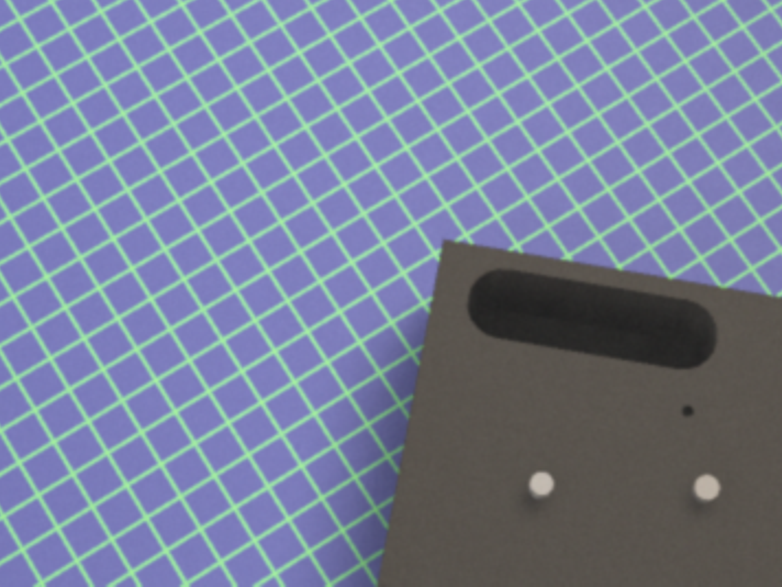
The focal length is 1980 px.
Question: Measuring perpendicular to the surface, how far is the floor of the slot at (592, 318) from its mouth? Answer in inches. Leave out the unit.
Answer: 2.0

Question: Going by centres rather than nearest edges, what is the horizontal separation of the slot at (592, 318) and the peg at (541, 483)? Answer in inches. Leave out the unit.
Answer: 2.4

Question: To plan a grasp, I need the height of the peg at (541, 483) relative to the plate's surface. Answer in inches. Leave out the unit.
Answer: 0.3

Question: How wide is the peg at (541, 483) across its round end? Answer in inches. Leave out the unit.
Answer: 0.3

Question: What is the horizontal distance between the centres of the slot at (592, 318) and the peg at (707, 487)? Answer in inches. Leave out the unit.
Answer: 2.8

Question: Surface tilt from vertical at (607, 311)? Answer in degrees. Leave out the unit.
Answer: 0

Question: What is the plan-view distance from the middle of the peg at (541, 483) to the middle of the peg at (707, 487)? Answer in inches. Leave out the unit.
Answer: 2.2

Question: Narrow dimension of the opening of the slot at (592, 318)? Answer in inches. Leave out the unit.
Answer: 1.0

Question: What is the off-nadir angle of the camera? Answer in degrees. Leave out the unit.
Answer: 17

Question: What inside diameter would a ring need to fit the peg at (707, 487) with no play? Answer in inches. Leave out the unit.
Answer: 0.3

